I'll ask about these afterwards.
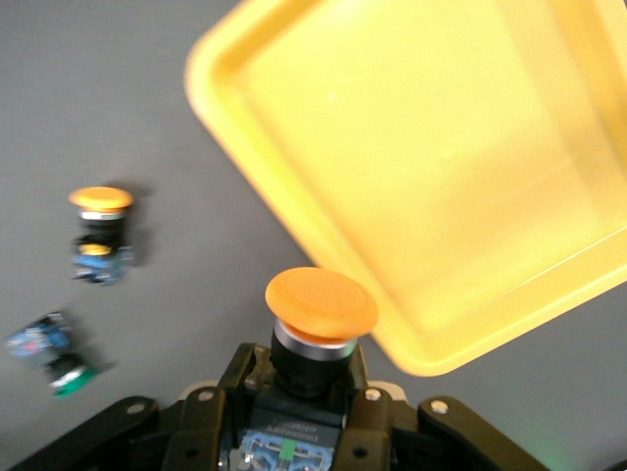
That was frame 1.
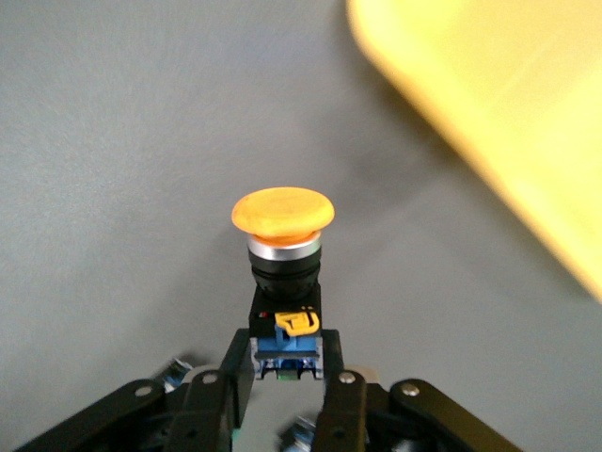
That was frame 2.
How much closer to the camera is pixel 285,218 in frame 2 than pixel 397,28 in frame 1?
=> 14.7 centimetres
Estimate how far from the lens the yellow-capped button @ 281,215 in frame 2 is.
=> 12.8 centimetres
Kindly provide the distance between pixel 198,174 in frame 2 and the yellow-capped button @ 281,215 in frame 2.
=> 11.9 centimetres
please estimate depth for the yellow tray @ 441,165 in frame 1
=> 30.6 centimetres
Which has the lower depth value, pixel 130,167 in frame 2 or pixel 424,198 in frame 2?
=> Pixel 130,167 in frame 2
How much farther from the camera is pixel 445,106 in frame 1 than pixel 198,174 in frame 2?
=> 6.2 centimetres
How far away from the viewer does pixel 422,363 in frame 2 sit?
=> 33.1 centimetres
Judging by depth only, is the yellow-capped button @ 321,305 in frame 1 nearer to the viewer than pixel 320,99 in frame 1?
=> Yes
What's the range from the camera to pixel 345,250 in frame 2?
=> 26.7 centimetres
